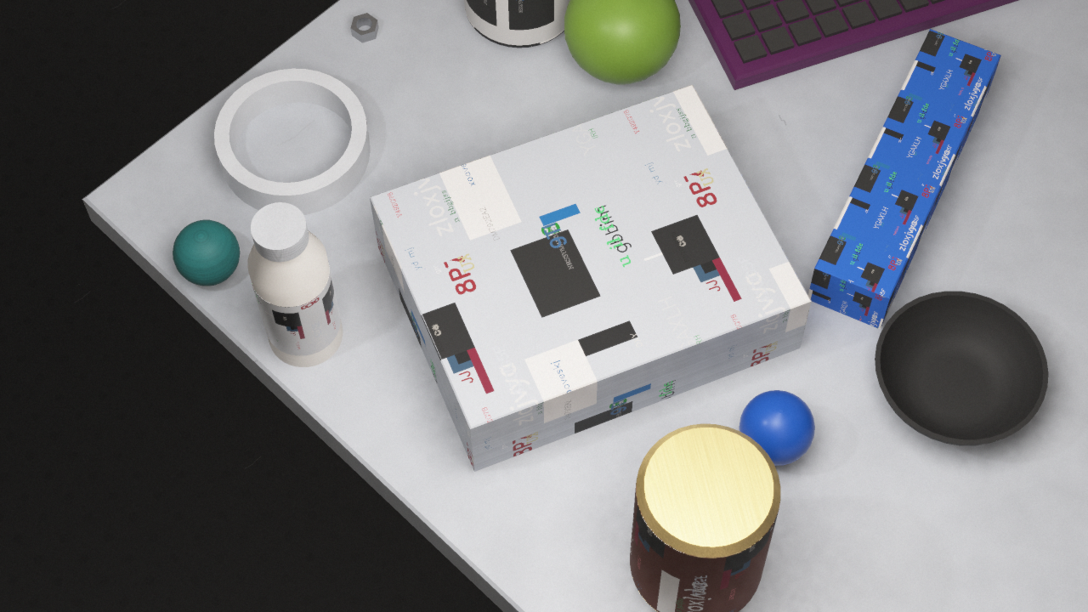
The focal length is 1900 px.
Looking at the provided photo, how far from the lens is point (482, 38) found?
1.239 meters

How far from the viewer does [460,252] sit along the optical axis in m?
1.093

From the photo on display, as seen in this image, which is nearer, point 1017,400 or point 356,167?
point 1017,400

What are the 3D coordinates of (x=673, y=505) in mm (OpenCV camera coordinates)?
(66, 101, 962)

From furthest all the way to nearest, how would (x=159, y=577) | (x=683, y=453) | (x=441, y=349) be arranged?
1. (x=159, y=577)
2. (x=441, y=349)
3. (x=683, y=453)

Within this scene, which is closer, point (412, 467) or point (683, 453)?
point (683, 453)

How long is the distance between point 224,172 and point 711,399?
0.330 metres

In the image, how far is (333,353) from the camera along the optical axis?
3.698 ft

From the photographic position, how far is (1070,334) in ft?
3.710

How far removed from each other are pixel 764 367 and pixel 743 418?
58 millimetres

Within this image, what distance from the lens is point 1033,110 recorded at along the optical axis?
120.8 centimetres

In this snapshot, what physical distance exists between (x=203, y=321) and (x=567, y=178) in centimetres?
24.1

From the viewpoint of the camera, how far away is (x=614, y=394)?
1077 millimetres

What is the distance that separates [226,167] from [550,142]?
0.662 ft

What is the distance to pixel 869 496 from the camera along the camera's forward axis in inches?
42.59

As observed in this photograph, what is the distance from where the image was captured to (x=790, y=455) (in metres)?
1.065

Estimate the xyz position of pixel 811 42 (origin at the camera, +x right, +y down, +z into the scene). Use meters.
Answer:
(0.171, -0.169, 1.218)

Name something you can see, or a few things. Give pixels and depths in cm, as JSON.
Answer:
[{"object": "box", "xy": [587, 274], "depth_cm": 108.5}, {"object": "ball", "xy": [206, 252], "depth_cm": 112.0}]
